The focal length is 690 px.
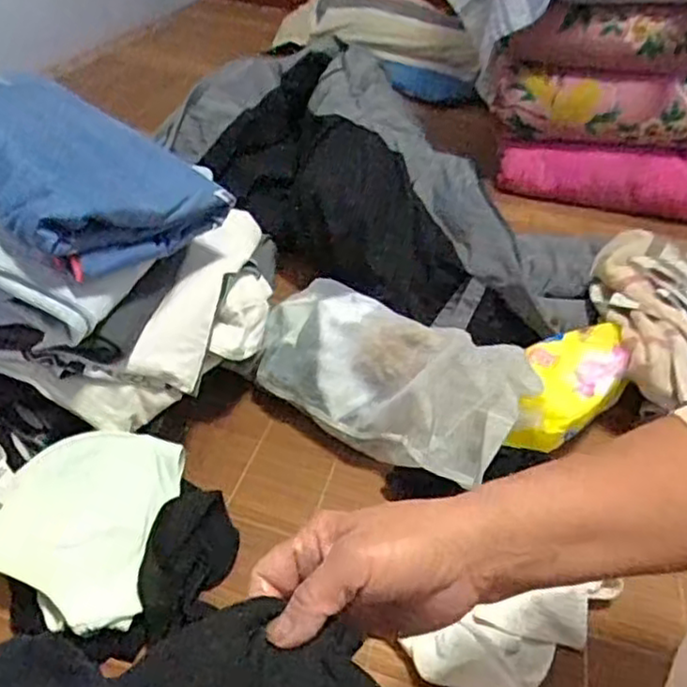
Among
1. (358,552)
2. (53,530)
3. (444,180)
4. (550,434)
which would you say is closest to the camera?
(358,552)

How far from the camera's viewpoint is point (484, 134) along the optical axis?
121.8cm

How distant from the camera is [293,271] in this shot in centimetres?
95.1

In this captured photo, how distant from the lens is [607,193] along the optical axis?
1.189 meters

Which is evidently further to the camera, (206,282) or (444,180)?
(444,180)

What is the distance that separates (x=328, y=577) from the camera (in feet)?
1.079

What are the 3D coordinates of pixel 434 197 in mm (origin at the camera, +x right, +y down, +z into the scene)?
(110, -180, 848)

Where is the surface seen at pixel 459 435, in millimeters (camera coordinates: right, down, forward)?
(96, 77, 590)

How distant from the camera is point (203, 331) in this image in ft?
2.049

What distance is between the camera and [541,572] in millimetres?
353

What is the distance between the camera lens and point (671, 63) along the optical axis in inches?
41.73

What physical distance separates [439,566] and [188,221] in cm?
37.3

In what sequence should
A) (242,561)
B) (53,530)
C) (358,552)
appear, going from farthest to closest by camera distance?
(242,561)
(53,530)
(358,552)

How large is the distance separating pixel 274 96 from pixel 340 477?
644 mm

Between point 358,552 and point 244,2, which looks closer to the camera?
point 358,552

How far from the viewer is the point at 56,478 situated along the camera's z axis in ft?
1.785

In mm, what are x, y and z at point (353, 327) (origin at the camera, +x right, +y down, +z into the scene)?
(9, -17, 697)

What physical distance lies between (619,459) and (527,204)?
0.931 metres

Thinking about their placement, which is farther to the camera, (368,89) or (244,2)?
(244,2)

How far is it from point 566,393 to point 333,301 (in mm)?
246

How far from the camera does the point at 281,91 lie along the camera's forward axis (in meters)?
1.047

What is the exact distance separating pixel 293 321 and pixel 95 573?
31.6 cm

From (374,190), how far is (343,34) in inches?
38.62
